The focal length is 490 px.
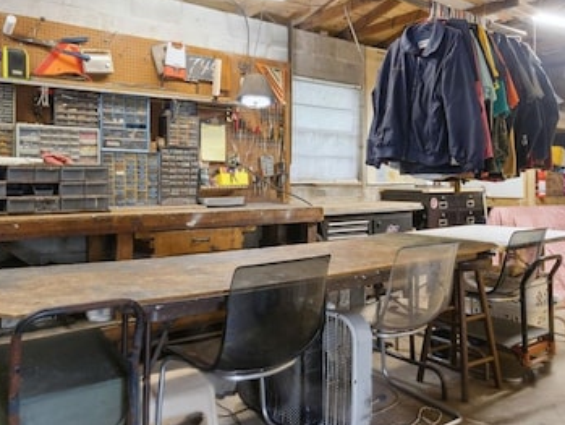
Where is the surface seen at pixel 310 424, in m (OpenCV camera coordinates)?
(0.13, 1.05, 2.53)

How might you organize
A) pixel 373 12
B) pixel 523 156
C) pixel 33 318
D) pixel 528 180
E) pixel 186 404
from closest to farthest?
pixel 33 318
pixel 186 404
pixel 523 156
pixel 373 12
pixel 528 180

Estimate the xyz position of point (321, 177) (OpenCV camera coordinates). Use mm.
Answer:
(408, -384, 5272)

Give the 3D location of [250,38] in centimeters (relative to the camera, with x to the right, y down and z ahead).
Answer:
(-31, -166, 455)

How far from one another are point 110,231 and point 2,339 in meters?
0.83

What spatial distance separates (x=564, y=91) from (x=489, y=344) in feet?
18.6

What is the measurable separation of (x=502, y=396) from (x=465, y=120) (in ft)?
5.35

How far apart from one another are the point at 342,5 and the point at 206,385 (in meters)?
3.56

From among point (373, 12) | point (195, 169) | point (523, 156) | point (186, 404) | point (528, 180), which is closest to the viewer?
point (186, 404)

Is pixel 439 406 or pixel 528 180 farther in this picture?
pixel 528 180

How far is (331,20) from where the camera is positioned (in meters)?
4.84

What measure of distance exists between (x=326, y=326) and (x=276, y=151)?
2540mm

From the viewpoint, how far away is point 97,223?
2948 millimetres

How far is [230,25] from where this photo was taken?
14.5 feet

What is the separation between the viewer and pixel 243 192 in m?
4.45

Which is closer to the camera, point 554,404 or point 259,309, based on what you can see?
point 259,309

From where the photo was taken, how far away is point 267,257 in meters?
2.60

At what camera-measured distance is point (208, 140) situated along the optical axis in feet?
13.7

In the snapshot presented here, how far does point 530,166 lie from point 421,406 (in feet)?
5.90

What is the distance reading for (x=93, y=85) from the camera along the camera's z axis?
348cm

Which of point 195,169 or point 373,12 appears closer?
point 195,169

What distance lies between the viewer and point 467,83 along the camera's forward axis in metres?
2.83

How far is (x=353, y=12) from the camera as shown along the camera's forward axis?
4780 millimetres
